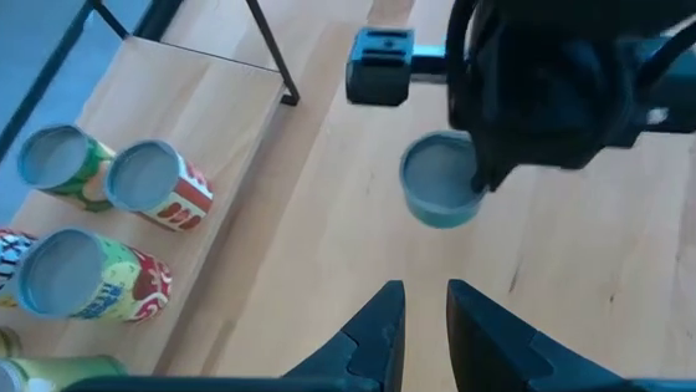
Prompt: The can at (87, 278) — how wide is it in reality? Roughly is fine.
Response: 0.06 m

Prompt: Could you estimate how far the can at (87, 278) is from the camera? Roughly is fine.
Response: 0.28 m

